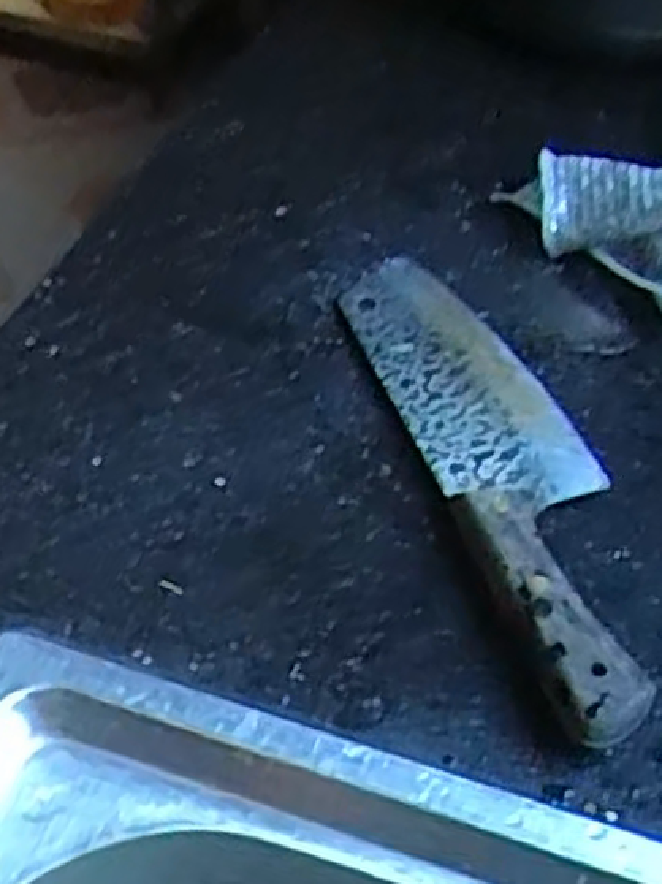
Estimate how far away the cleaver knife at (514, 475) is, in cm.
51.0
